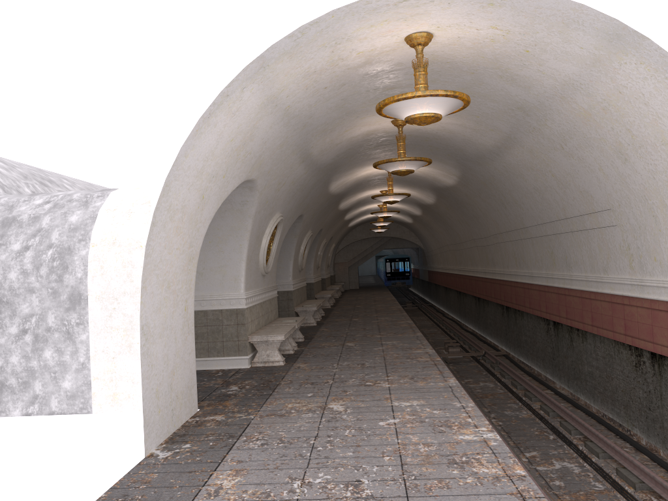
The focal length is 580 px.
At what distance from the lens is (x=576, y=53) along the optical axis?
581 cm

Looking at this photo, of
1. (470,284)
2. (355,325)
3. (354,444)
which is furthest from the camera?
(470,284)

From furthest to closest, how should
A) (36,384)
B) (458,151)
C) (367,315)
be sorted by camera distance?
(367,315), (458,151), (36,384)

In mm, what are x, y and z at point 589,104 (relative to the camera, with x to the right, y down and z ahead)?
(2911, -1669, 6593)

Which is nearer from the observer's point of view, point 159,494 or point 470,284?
point 159,494

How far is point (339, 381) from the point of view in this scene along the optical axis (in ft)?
26.2

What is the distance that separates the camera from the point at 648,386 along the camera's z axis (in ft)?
25.3

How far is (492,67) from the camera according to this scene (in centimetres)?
693

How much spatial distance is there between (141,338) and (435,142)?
788cm

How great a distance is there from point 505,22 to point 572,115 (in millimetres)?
1966

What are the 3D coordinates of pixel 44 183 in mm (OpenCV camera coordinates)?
(-5036, -1164, 10071)

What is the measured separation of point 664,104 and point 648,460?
441cm

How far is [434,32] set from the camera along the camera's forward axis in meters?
6.11

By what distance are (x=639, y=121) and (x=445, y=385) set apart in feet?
12.4

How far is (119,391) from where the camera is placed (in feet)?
22.4

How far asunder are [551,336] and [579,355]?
155cm

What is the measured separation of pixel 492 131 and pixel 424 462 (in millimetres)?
6278

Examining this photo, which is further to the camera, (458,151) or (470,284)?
(470,284)

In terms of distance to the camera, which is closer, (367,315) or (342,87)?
(342,87)

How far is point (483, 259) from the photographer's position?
57.7 feet

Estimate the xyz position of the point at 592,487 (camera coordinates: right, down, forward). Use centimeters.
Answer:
(302, 277, 675)

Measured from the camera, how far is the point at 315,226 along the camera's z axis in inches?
700

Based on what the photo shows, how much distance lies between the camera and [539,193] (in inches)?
405
